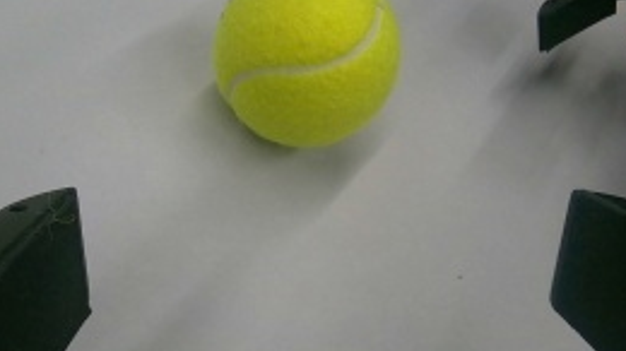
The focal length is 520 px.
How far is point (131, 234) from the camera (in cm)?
17.5
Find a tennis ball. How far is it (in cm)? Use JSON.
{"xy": [309, 32], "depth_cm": 15.8}
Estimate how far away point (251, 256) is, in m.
0.18
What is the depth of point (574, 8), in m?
0.24
